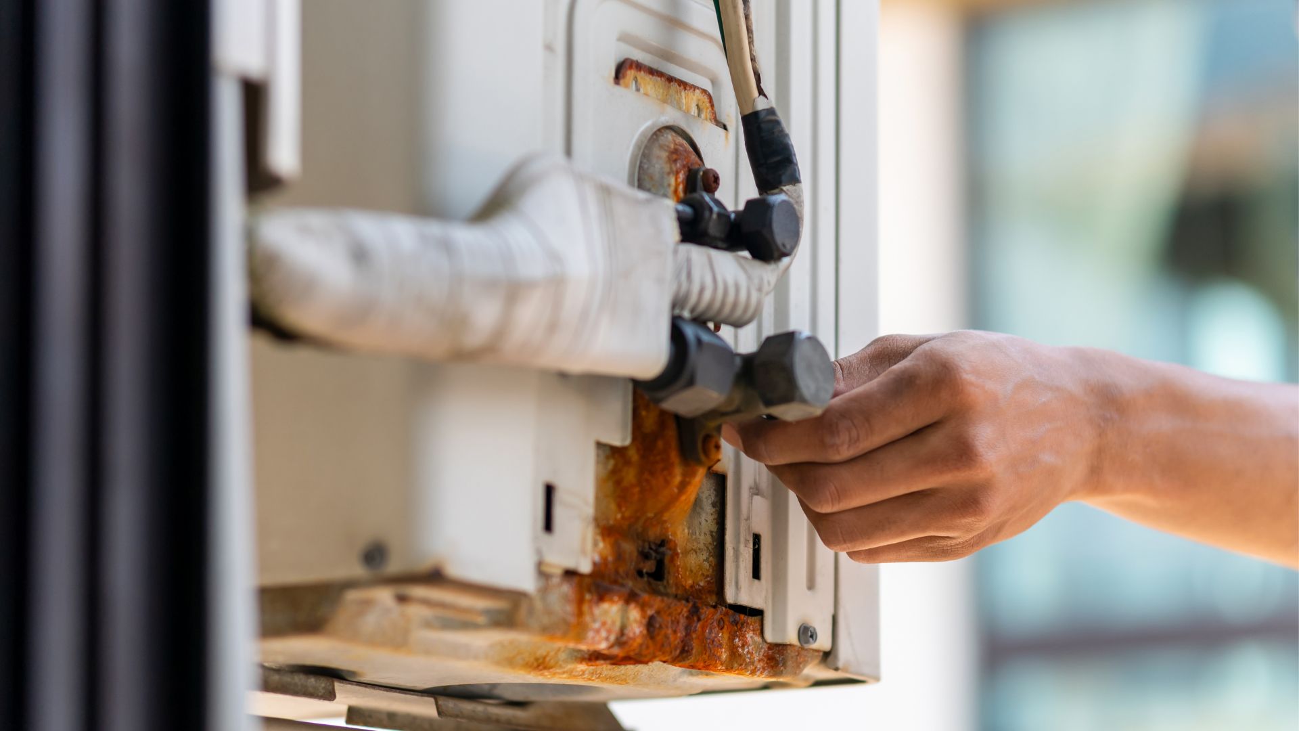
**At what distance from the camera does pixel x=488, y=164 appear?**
It's 58.8 centimeters away.

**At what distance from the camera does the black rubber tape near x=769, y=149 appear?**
It's 67.6 centimeters away.

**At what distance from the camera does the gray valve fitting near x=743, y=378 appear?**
It's 63.0 centimeters away.

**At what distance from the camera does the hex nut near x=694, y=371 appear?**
It's 60.5 centimeters away.

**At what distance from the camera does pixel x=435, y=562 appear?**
It's 55.9 centimeters away.

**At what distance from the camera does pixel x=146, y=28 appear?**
It's 50.5 centimeters away.

